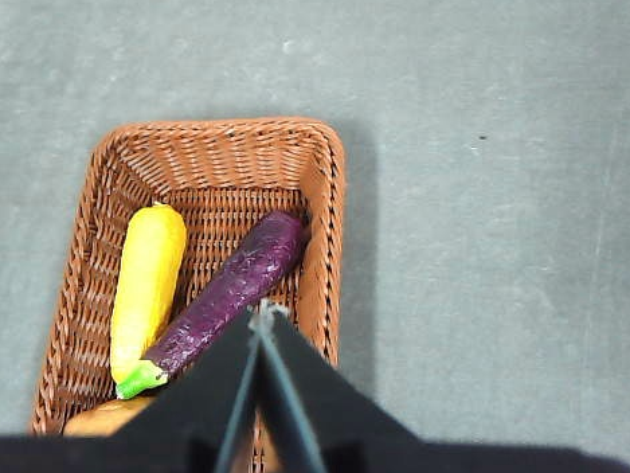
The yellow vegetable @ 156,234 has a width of 39 millimetres.
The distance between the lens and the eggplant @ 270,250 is 424 millimetres.
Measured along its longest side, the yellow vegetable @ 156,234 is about 122 millimetres.
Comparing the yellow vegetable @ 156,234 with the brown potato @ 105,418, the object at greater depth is the yellow vegetable.
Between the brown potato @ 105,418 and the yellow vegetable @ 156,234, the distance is 128 millimetres.
